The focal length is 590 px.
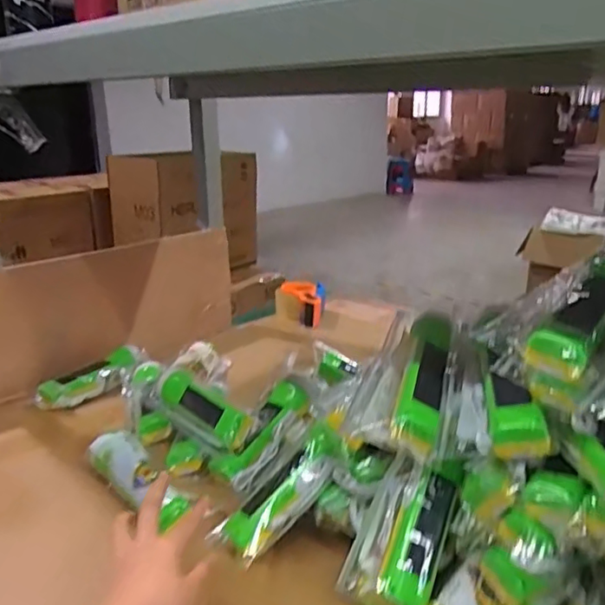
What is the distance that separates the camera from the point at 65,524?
737 millimetres

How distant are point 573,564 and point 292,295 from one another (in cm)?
90.9

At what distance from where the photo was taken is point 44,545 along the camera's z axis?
71.2 centimetres

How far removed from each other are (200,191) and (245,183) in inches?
65.97

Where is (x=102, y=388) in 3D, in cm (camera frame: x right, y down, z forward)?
(-32.5, 14.0, 95.7)

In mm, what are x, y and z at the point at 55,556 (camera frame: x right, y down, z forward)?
(-300, 309, 713)

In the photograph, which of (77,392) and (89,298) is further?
(89,298)

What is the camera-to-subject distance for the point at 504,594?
0.485m

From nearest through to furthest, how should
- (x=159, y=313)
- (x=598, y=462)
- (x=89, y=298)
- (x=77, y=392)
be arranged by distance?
(x=598, y=462)
(x=77, y=392)
(x=89, y=298)
(x=159, y=313)

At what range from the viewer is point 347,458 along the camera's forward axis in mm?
561

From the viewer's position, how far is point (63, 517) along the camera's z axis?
2.432 feet

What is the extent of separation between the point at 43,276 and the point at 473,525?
81.0 cm

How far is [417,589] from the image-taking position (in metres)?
0.487

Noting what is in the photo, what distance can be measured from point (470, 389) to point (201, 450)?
35.3 centimetres

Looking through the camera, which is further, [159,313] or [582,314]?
[159,313]

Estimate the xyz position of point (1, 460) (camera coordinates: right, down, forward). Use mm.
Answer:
(-384, 202, 749)

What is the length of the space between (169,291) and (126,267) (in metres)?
0.108

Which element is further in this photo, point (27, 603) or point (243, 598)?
point (27, 603)

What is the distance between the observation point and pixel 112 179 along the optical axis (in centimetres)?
256.4

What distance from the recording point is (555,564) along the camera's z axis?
470 millimetres

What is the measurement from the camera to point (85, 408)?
0.928 m

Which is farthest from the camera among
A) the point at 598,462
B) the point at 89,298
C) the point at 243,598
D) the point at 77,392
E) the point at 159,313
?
the point at 159,313

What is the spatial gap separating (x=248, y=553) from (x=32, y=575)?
12.11 inches
